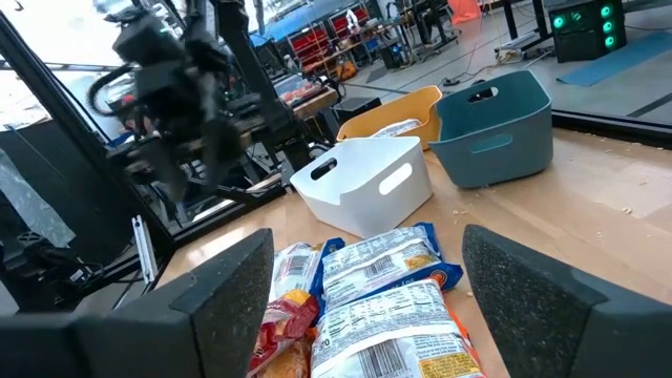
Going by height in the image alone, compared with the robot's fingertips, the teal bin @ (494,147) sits higher.
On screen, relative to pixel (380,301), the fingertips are higher.
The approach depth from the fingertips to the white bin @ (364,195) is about 11 inches.
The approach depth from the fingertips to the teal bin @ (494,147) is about 11 inches.
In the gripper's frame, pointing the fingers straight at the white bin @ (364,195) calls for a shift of 1 inch right and 4 inches down.
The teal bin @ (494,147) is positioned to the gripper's right.
